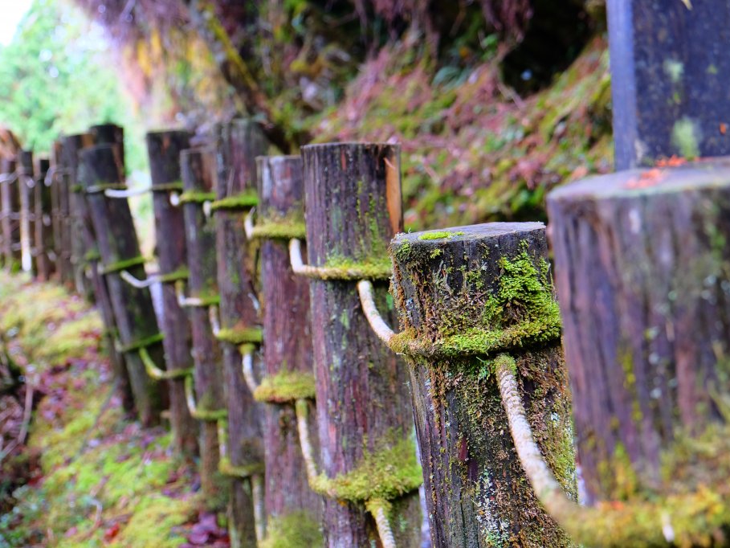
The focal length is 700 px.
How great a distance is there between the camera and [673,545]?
622 millimetres

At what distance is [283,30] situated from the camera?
8.10 m

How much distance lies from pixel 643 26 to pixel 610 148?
233 centimetres

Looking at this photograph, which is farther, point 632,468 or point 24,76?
point 24,76

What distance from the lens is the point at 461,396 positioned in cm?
125

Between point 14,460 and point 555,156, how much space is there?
396 cm

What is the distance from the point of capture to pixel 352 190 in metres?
1.72

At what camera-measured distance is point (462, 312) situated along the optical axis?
4.02 feet

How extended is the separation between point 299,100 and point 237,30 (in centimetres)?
153

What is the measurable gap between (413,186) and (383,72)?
2.16 meters

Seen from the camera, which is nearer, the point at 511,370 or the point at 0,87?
the point at 511,370

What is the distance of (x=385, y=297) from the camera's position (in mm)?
1777

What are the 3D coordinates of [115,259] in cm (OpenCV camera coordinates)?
(-158, -9, 446)

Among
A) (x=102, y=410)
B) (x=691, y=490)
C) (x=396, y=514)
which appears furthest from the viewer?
(x=102, y=410)

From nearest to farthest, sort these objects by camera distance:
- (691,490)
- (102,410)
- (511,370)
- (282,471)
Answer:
(691,490) → (511,370) → (282,471) → (102,410)

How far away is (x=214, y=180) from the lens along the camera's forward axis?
293 cm

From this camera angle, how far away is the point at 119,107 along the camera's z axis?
45.8 feet

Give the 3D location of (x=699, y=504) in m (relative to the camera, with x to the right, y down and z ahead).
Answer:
(0.29, 0.20, 0.60)

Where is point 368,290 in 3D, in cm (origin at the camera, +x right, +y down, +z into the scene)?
(1, 4, 169)

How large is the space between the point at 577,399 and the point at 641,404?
74 millimetres

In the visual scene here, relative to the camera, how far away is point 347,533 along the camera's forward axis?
185 centimetres

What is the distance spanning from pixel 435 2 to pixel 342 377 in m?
5.29

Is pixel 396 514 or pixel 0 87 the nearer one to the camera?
pixel 396 514
